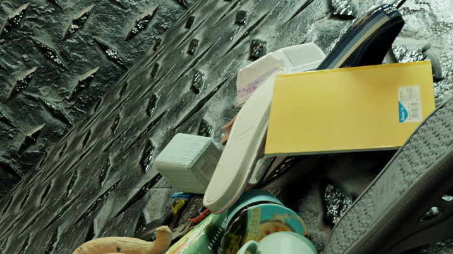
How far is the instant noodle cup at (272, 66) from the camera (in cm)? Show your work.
Edges: (235, 99), (325, 55)
Real size ≈ 17.2 cm
Size in the image = √((325 - 235)² + (99 - 55)²) = 100 px
Focal length ≈ 580 px
Distance = focal length · real size / size in the image = 580 · 17.2 / 100 = 99.8 cm
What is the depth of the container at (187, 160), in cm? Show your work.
Edges: (153, 162), (218, 162)
Real size ≈ 12.0 cm
Size in the image = 218 - 153 = 65 px
Distance = focal length · real size / size in the image = 580 · 12.0 / 65 = 107.1 cm
